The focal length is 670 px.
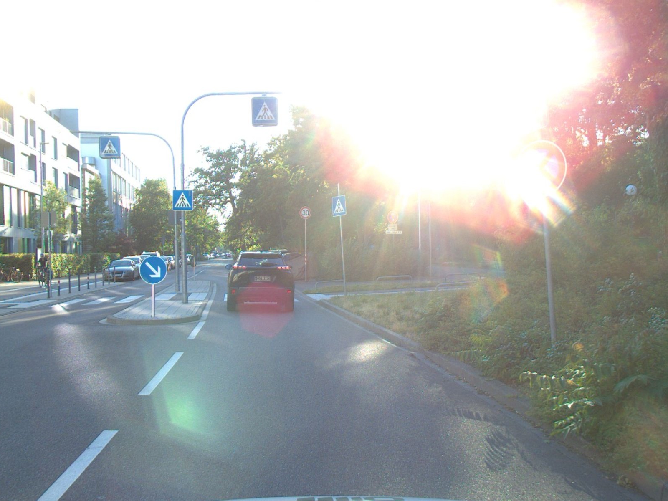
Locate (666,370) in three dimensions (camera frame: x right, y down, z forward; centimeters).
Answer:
(239, 83, 492)

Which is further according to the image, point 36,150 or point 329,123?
point 36,150

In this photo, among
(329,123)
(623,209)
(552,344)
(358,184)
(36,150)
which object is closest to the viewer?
(552,344)

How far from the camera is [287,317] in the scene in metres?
15.5

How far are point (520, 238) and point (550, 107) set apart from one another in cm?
2636

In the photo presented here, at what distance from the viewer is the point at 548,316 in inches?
368

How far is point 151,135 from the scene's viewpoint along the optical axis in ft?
88.3

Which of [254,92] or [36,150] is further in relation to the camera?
[36,150]

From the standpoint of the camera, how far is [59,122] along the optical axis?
74402 millimetres

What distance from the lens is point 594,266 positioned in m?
11.8

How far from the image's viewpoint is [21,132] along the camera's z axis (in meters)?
54.2

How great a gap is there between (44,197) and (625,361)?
179 feet

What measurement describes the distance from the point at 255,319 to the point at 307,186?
27.3 m

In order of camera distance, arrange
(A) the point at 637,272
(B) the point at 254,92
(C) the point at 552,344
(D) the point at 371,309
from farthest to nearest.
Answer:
(B) the point at 254,92 → (D) the point at 371,309 → (A) the point at 637,272 → (C) the point at 552,344

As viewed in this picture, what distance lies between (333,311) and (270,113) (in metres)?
6.60

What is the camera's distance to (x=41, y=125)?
60.2 metres

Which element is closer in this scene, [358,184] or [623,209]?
[623,209]

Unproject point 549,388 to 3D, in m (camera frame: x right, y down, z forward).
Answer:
(1.94, 1.19, 6.15)

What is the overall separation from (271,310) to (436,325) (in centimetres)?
765

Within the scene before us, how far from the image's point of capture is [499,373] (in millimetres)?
7622

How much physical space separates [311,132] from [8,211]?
2802 centimetres

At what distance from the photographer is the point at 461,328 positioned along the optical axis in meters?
9.44

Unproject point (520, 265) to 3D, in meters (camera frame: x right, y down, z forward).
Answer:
(3.89, 0.29, 14.17)
